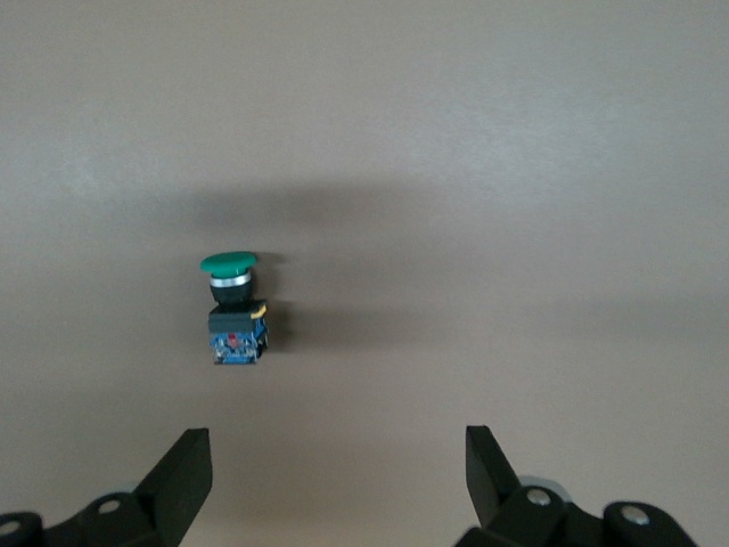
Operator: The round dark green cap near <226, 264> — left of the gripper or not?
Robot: yes
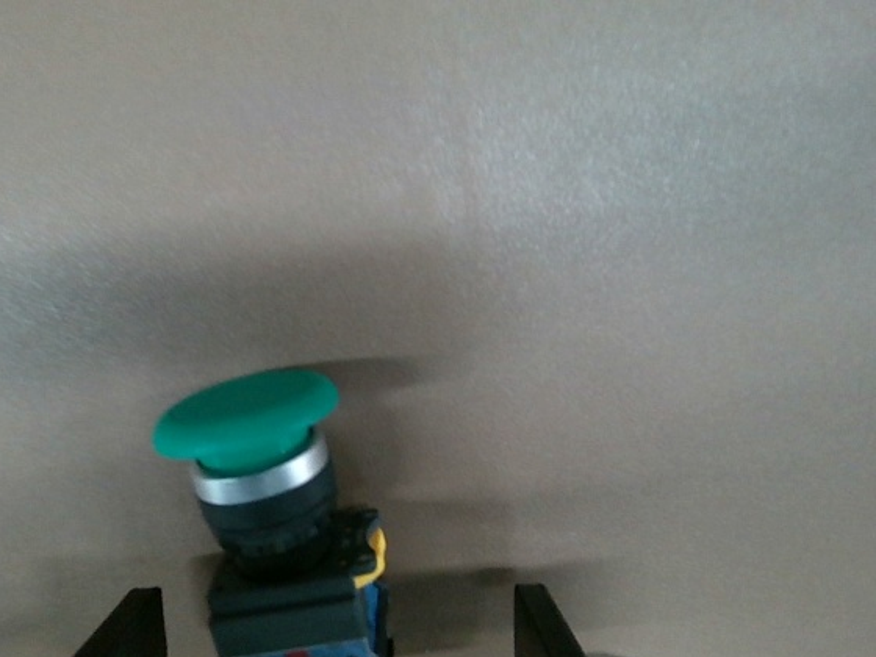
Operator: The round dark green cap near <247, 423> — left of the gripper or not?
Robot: yes
